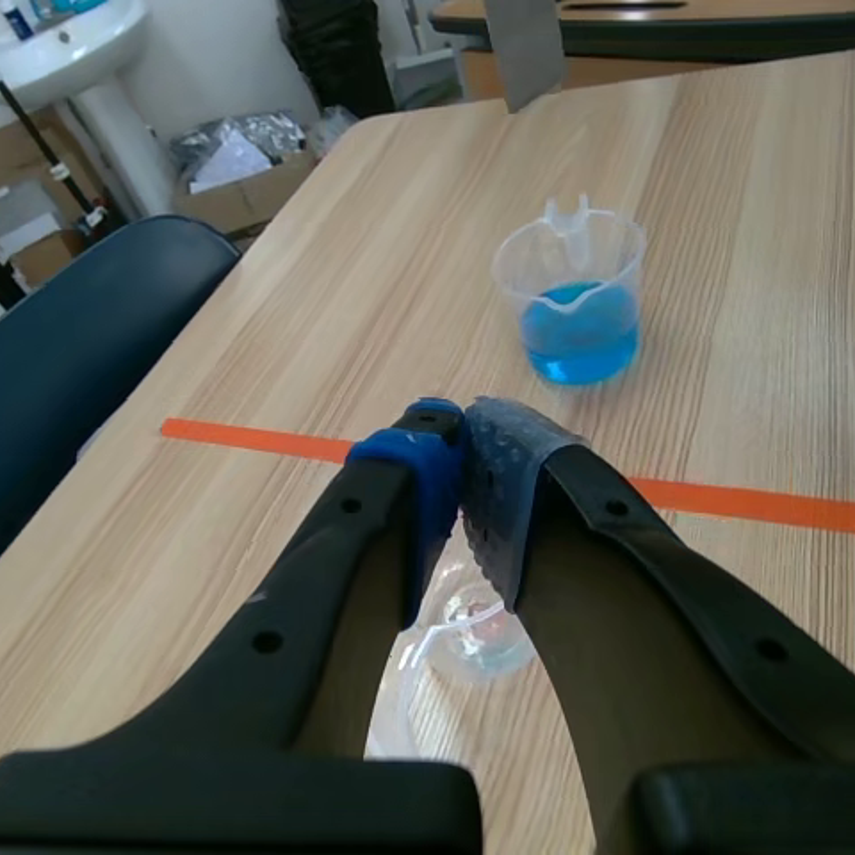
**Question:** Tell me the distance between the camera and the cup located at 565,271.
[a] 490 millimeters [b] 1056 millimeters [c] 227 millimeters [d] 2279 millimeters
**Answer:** [a]

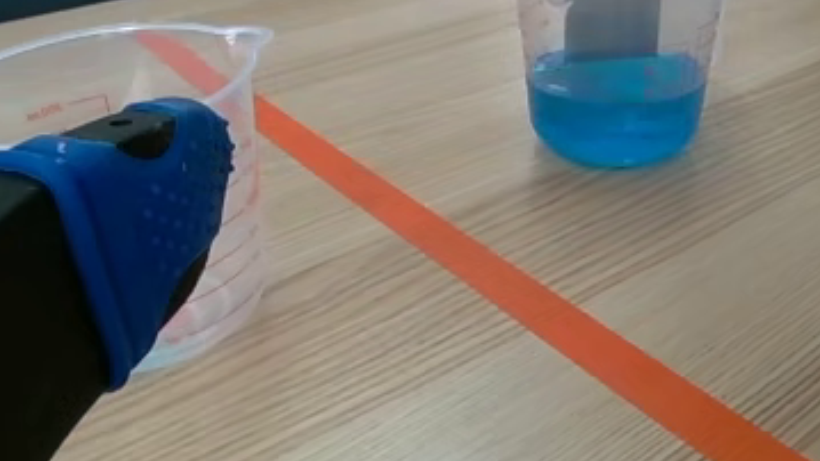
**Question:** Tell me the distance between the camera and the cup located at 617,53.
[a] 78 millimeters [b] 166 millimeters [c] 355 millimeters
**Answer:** [c]

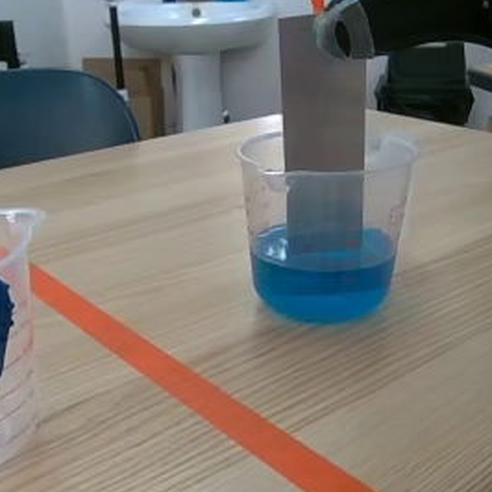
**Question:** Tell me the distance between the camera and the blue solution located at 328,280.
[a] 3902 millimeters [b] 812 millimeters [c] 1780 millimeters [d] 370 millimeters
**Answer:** [d]

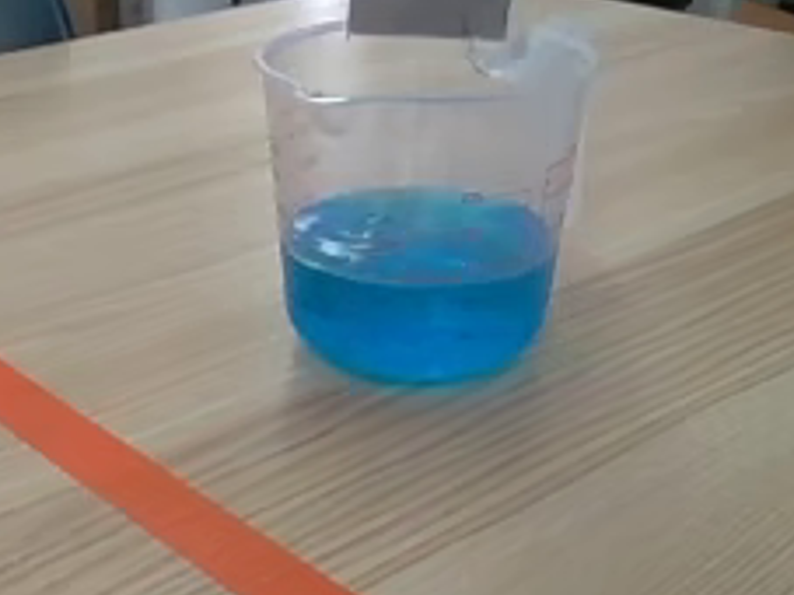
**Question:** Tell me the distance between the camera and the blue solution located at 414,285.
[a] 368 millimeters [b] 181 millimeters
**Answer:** [a]

